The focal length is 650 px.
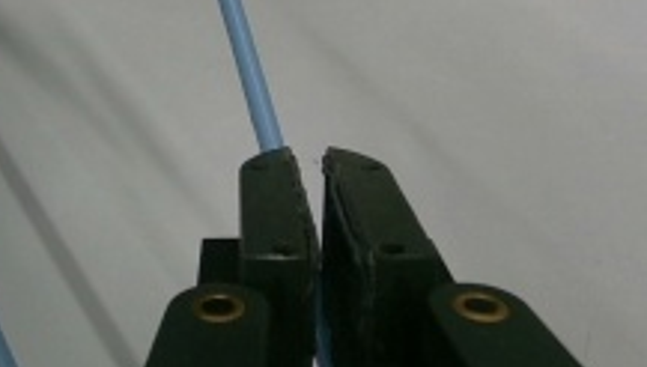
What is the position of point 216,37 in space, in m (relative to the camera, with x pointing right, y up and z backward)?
(-0.039, 0.052, -0.228)

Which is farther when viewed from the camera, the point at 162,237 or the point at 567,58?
the point at 567,58

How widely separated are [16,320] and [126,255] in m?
0.035

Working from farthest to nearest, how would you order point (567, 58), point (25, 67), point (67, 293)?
point (567, 58), point (25, 67), point (67, 293)

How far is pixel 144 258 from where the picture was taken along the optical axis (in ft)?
0.604

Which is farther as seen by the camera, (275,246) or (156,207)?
(156,207)

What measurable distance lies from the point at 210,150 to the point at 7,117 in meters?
0.069

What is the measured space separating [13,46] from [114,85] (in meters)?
0.042

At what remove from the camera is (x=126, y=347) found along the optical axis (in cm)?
17.1

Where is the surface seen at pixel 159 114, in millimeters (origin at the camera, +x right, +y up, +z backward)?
(-54, 23, -210)

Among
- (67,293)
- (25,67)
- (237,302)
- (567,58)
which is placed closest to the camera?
(237,302)

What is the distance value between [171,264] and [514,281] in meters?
0.098

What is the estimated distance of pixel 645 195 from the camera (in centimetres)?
21.0

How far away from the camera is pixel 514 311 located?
73mm

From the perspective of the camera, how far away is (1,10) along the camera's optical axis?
226 millimetres

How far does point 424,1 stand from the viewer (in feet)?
0.805

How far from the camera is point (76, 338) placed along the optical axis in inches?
6.71

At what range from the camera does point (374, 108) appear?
8.59 inches

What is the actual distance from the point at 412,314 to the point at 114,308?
12.1cm

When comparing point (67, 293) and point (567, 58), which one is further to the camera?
point (567, 58)

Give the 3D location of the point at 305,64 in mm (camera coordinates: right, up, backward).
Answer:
(-7, 42, -225)

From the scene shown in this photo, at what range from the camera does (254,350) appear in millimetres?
63

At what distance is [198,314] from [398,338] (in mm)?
25
